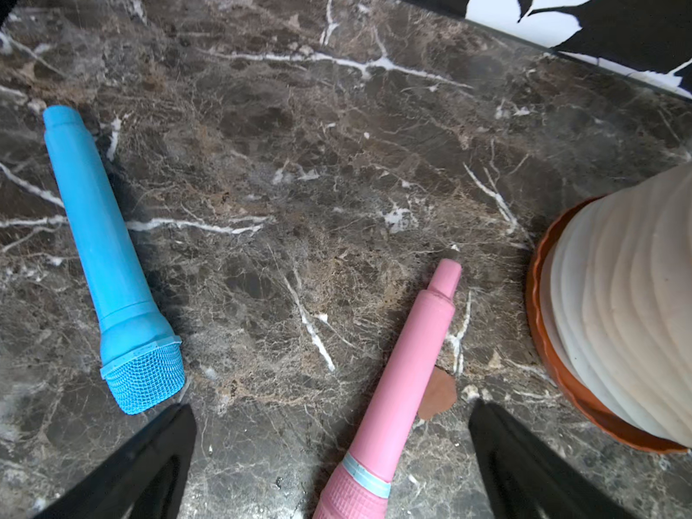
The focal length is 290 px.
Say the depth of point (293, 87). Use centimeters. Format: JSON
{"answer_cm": 28.9}

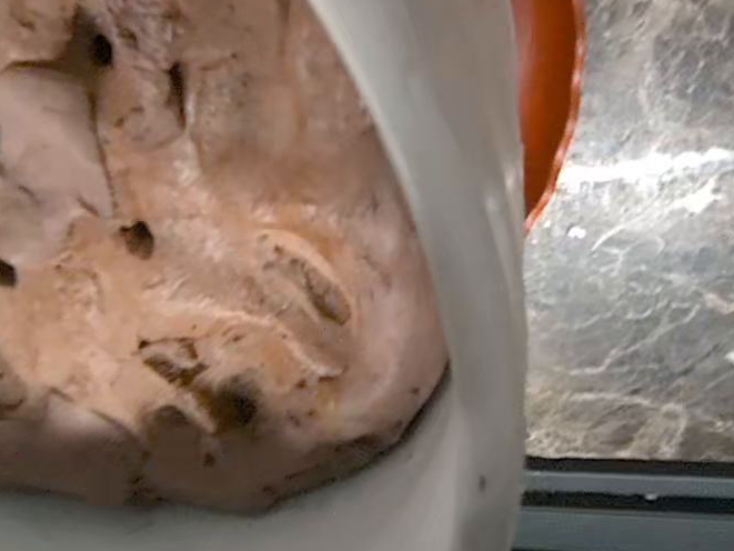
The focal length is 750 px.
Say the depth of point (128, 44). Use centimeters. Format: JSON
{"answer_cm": 13.6}

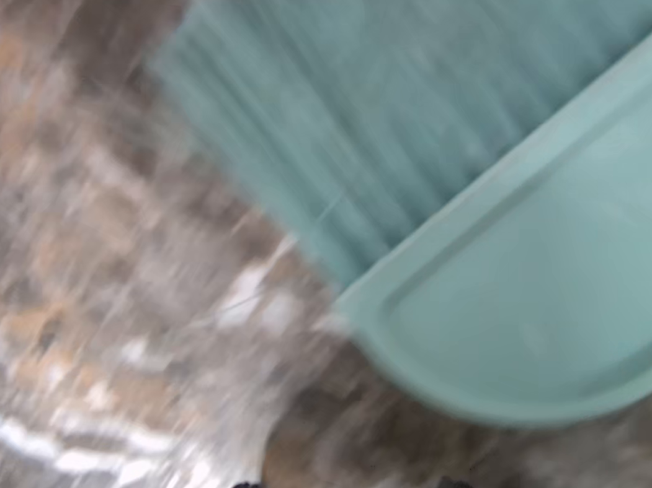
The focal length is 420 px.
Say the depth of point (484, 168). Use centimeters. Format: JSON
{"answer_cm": 9.0}

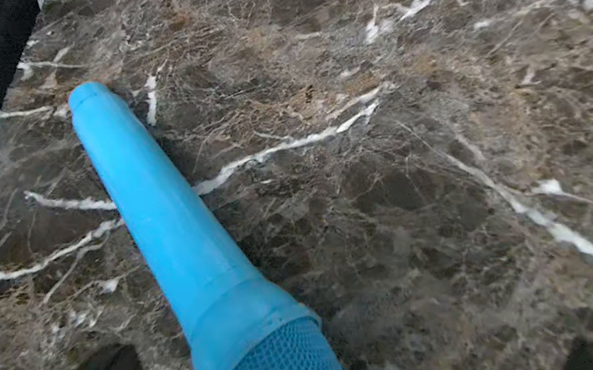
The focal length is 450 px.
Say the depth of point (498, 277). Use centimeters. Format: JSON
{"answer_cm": 18.2}

